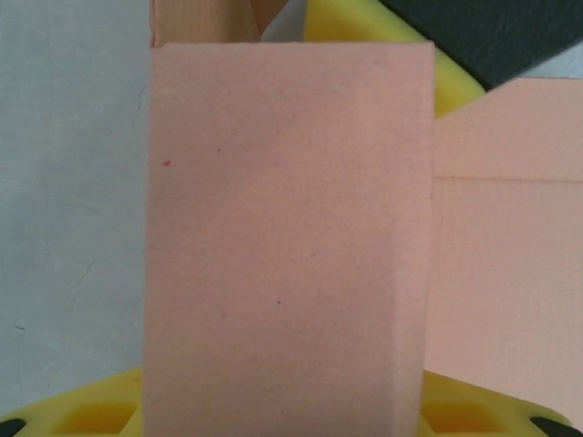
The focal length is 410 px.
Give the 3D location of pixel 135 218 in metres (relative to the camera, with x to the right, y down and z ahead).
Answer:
(-0.058, 0.000, 0.151)

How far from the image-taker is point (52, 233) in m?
0.147

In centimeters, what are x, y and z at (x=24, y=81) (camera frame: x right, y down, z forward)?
(-9.9, -5.1, 14.8)

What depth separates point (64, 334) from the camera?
14.7 centimetres

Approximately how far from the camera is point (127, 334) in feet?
0.489

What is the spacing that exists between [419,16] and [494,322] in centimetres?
14.5

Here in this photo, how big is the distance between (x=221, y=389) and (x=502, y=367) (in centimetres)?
15.3

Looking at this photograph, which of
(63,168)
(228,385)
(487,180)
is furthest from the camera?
(487,180)

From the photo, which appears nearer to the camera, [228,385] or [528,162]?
[228,385]

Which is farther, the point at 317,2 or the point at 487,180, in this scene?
the point at 487,180

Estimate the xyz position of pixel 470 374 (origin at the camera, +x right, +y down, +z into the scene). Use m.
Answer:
(0.071, 0.062, 0.166)

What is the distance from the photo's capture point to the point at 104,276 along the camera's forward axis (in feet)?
0.488

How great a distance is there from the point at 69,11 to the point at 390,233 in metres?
0.157

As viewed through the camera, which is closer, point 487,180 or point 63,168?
point 63,168

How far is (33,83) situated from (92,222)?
0.057 metres

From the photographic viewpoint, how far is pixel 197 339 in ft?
0.183

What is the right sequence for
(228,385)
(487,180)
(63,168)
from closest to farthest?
(228,385) → (63,168) → (487,180)

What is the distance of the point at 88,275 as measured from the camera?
14.8cm

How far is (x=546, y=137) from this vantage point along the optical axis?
0.561 feet

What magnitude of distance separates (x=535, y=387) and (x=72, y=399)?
0.577ft

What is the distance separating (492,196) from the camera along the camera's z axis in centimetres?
17.1

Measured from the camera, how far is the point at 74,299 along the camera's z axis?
0.148 m
